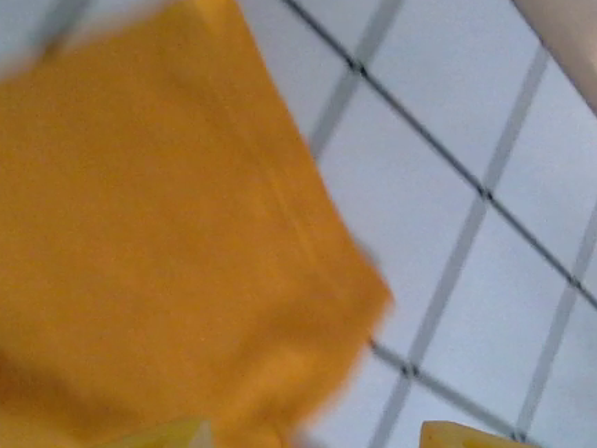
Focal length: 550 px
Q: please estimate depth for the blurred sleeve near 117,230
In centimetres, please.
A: 18.2 centimetres
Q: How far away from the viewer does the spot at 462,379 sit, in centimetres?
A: 27.5 centimetres
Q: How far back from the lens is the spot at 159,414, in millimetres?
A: 188 millimetres
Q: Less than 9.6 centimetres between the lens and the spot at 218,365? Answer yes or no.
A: no
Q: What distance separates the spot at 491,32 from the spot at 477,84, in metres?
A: 0.030 metres
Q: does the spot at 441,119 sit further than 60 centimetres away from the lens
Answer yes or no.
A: no
